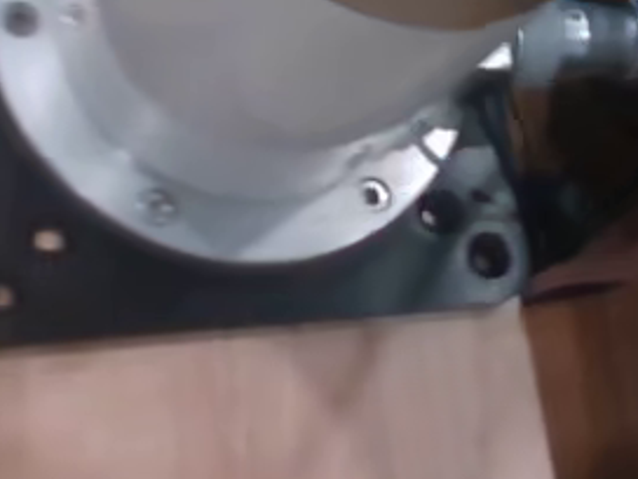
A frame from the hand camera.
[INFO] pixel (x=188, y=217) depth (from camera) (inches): 11.7
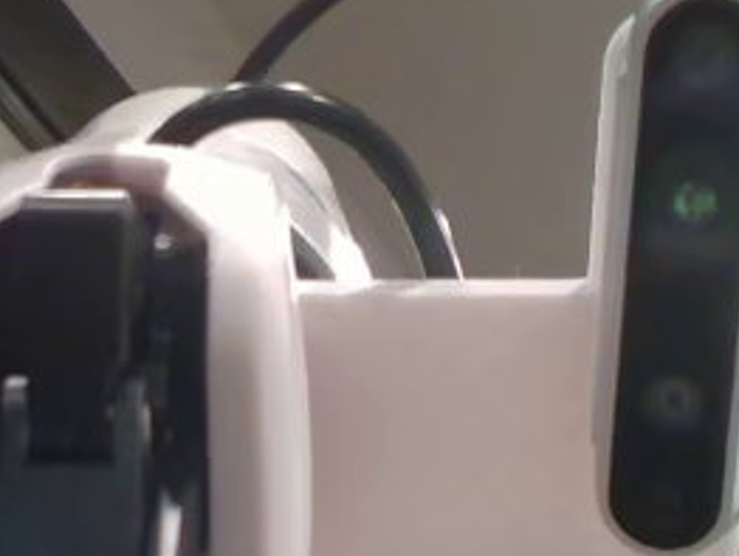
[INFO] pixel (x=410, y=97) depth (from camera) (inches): 118.4
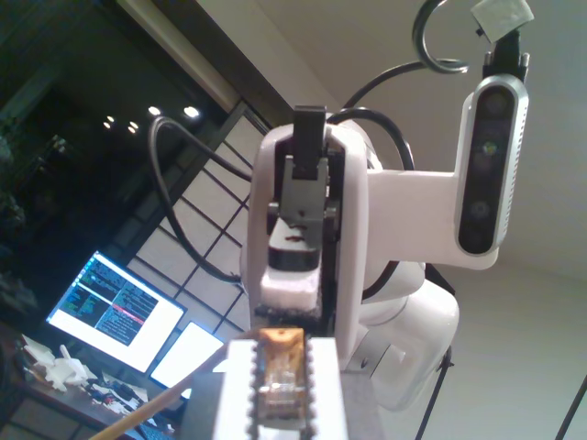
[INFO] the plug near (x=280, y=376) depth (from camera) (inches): 5.1
